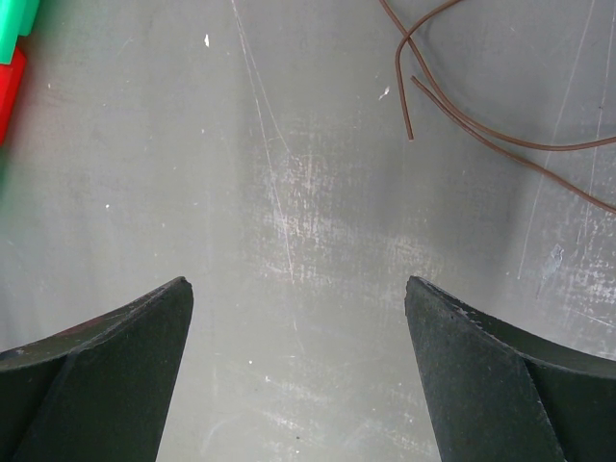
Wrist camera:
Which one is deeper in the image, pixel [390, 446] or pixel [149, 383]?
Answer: Pixel [390, 446].
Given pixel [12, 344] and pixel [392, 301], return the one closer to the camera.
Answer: Pixel [392, 301].
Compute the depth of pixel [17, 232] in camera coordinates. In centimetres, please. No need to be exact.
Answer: 38 cm.
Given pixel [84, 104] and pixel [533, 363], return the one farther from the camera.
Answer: Pixel [84, 104].
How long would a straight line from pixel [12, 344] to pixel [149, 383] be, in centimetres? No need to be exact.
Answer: 48 cm.
